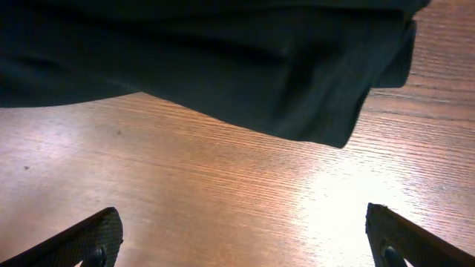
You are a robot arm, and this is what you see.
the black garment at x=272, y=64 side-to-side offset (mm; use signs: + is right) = 24
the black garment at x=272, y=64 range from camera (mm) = 158
